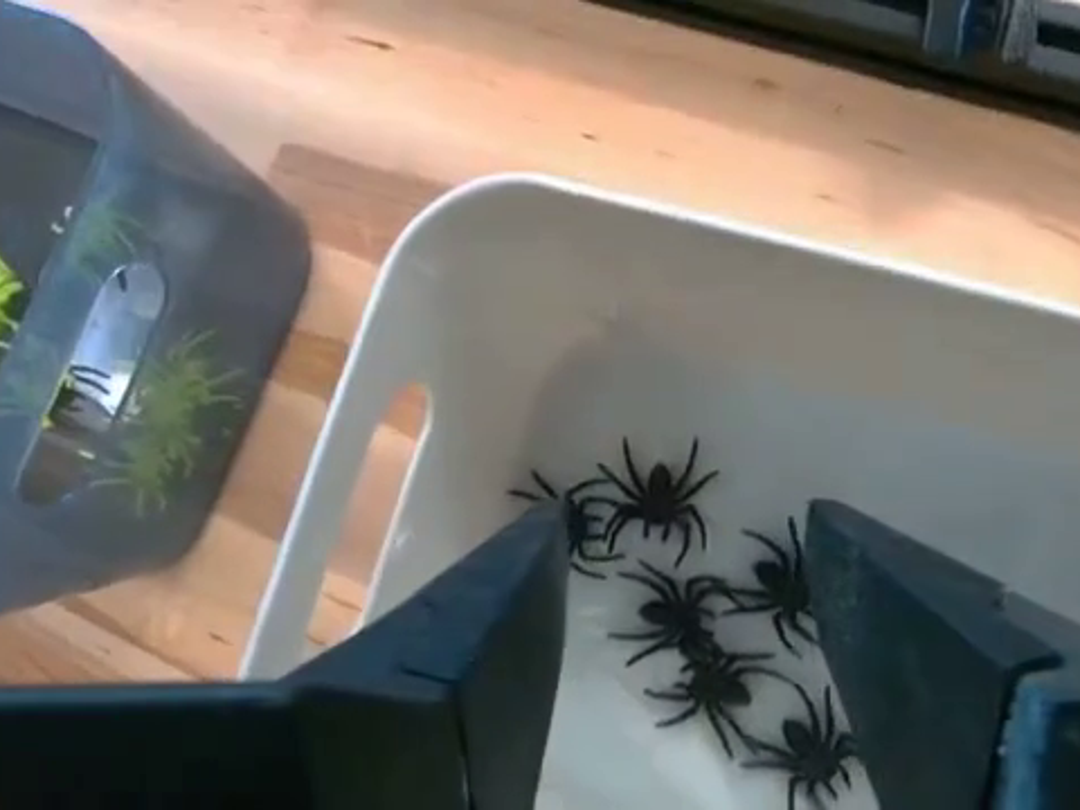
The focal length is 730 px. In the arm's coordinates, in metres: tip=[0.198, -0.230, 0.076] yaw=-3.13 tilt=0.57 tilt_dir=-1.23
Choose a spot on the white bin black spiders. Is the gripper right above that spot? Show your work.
White bin black spiders: at (660, 496)
Spot straight below the gripper: (734, 529)
Error right in the image ≈ -0.019 m
Error up in the image ≈ 0.009 m
Image right, in the arm's axes = (cos(yaw), sin(yaw)) = (cos(-3.13), sin(-3.13)) = (-1.000, -0.012)
Image up, in the arm's axes = (-sin(yaw), cos(yaw)) = (0.012, -1.000)
Move = error right × image right + error up × image up = -0.019 × (-1.000, -0.012) + 0.009 × (0.012, -1.000) = (0.019, -0.009) m
Target = tip + move = (0.198, -0.230) + (0.019, -0.009) = (0.217, -0.239) m
Length of the move = √(0.019² + (-0.009)²) = 0.021 m
Lined up (within 0.02 m)? 0.021 ≥ 0.02, so no
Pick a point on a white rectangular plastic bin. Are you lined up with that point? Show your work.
White rectangular plastic bin: at (455, 293)
Spot straight below the gripper: (734, 529)
Error right in the image ≈ -0.048 m
Error up in the image ≈ 0.046 m
Image right, in the arm's axes = (cos(yaw), sin(yaw)) = (cos(-3.13), sin(-3.13)) = (-1.000, -0.012)
Image up, in the arm's axes = (-sin(yaw), cos(yaw)) = (0.012, -1.000)
Move = error right × image right + error up × image up = -0.048 × (-1.000, -0.012) + 0.046 × (0.012, -1.000) = (0.049, -0.045) m
Target = tip + move = (0.198, -0.230) + (0.049, -0.045) = (0.247, -0.275) m
Length of the move = √(0.049² + (-0.045)²) = 0.067 m
Lined up (within 0.02 m)? 0.067 ≥ 0.02, so no
